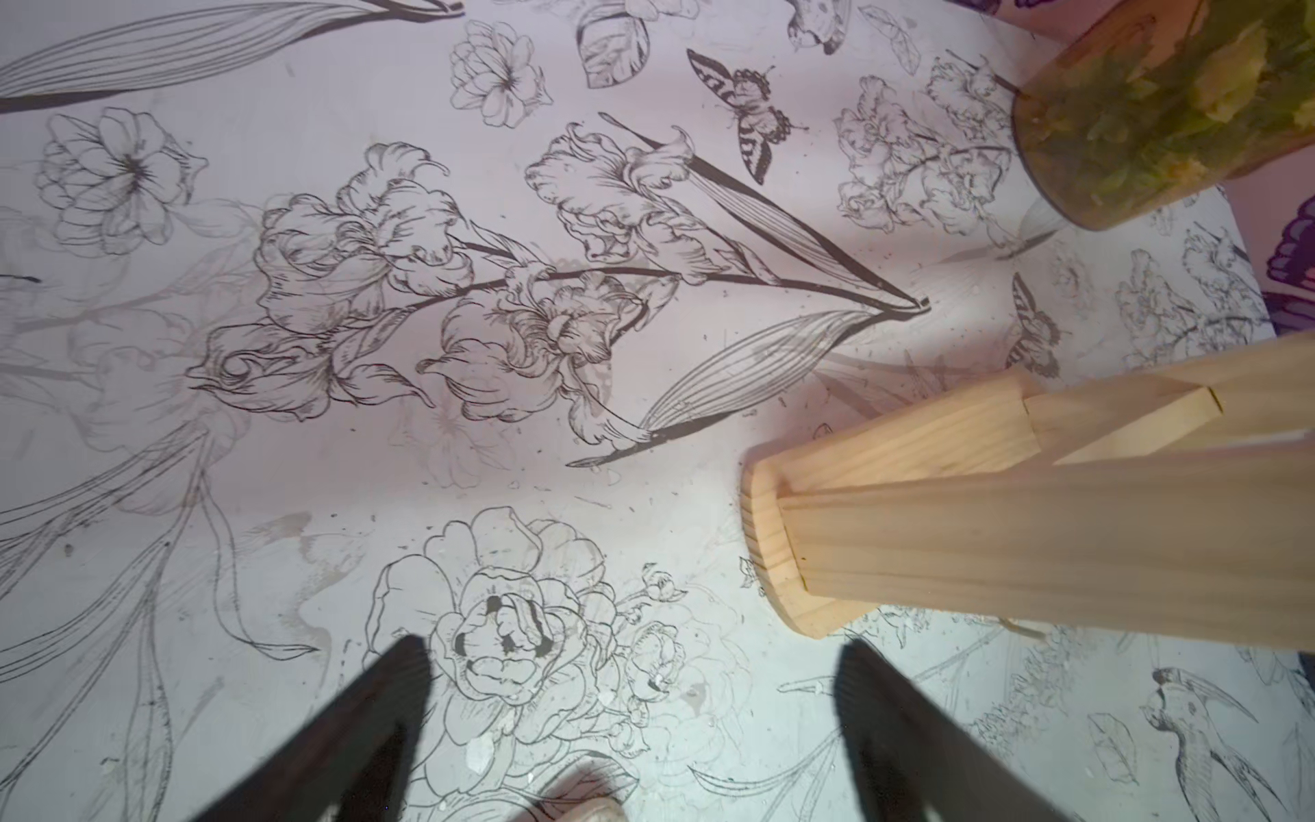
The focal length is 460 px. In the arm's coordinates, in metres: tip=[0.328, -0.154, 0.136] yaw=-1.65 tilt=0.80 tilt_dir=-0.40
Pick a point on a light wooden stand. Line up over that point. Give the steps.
Light wooden stand: pixel (1103, 503)
Where the gripper would land: (550, 597)
Error right in the image ≈ 0.125 m
Error up in the image ≈ 0.032 m
Image right, in the arm's axes = (cos(yaw), sin(yaw)) = (cos(-1.65), sin(-1.65)) = (-0.079, -0.997)
Image up, in the arm's axes = (-sin(yaw), cos(yaw)) = (0.997, -0.079)
Move = error right × image right + error up × image up = 0.125 × (-0.079, -0.997) + 0.032 × (0.997, -0.079) = (0.022, -0.127) m
Goal = tip + move = (0.328, -0.154) + (0.022, -0.127) = (0.350, -0.281) m
Distance to move = √(0.022² + (-0.127)²) = 0.129 m
Lined up before the move (within 0.02 m)? 0.129 ≥ 0.02, so no
